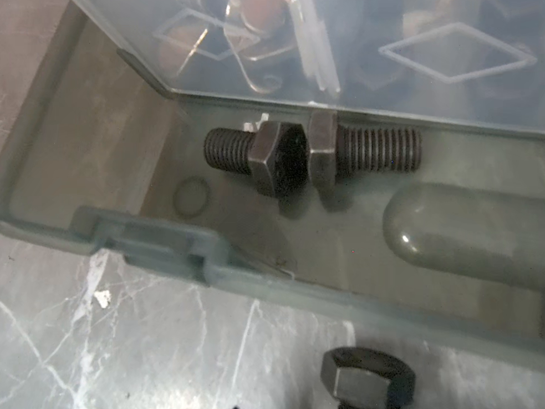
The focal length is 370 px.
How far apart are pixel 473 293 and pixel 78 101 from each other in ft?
0.428

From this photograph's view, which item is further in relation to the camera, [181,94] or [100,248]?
[181,94]

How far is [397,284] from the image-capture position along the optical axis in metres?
0.109

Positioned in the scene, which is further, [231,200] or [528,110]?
[231,200]

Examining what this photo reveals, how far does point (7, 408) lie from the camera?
0.147 metres

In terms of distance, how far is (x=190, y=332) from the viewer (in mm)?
130

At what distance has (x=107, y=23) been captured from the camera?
0.124 metres

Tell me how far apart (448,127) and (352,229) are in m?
0.044

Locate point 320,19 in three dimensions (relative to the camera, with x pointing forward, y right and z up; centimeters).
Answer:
(9.2, 1.2, 4.2)

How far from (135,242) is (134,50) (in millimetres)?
75

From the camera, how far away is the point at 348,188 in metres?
0.124

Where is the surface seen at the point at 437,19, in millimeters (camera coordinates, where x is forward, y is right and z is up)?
(80, 37, 38)

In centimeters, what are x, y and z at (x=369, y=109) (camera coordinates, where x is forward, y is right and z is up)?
(12.1, 3.2, 2.9)

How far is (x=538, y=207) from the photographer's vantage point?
100 millimetres

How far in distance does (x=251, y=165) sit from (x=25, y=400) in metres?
0.118

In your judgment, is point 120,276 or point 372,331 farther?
point 120,276

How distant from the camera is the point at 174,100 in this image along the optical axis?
0.517ft

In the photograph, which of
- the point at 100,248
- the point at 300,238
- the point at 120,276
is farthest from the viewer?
the point at 120,276

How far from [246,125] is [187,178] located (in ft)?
0.098

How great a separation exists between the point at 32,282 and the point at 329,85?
13.8 centimetres

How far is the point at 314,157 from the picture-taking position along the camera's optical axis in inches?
4.21

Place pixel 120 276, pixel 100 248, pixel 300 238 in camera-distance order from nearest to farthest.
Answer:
1. pixel 100 248
2. pixel 300 238
3. pixel 120 276

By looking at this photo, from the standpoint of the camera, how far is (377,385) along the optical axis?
3.43 inches
